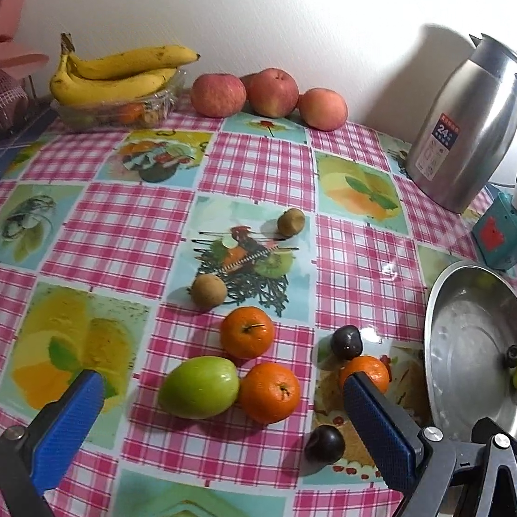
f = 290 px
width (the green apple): 49 mm
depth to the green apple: 161 mm
